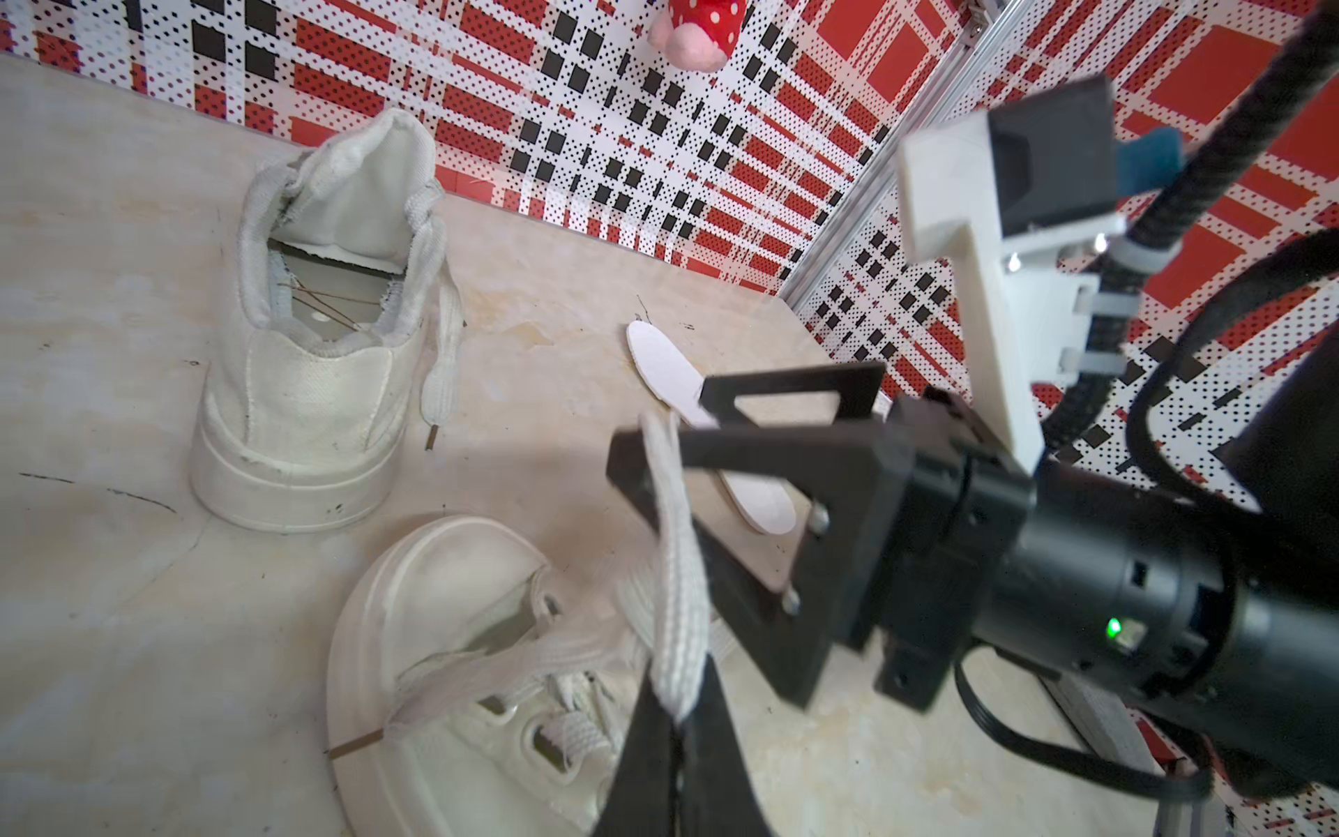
Query: From this vantage point, how far off is the shoe seen at (341, 236) (cm)?
Result: 27.9
Query: Width of the shoe seen at (341, 236) please. Measure in cm.
Result: 11.7
